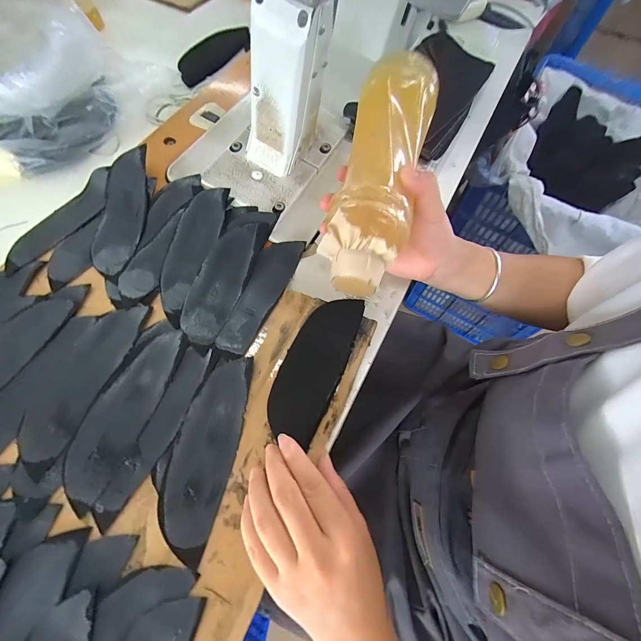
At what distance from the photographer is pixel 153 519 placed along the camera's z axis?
231 millimetres

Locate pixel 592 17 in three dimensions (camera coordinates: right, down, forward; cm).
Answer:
(136.2, -151.7, 159.1)

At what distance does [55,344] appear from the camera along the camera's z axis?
0.912 feet

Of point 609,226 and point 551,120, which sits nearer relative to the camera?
point 609,226

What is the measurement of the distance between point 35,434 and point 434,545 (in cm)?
37.7

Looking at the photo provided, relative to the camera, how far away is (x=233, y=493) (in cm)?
24.2

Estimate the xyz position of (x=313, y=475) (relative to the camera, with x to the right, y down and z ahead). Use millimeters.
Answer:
(-5, 110, 224)

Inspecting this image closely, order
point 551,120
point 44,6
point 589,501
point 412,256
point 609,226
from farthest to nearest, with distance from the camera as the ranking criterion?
point 551,120 > point 609,226 > point 44,6 > point 412,256 > point 589,501

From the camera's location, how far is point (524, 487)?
0.22 m

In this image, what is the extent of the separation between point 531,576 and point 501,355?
0.17m

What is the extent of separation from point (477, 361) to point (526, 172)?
0.58m

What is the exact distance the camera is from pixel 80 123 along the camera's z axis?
1.256 feet

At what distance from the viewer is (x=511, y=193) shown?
0.65 meters

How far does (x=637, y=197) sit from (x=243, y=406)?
928 millimetres

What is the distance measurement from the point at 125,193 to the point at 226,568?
0.36 metres

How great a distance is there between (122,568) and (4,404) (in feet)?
0.52

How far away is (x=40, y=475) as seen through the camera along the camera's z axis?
23.7cm

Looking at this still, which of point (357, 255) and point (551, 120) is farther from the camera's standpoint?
point (551, 120)

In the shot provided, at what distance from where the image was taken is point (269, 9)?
246mm

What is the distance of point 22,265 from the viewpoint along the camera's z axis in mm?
312

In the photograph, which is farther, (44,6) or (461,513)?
(44,6)

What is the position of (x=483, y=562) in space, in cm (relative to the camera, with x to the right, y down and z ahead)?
(11.2, 16.6, 21.8)

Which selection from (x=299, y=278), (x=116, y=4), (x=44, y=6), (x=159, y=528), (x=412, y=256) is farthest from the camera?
(x=116, y=4)
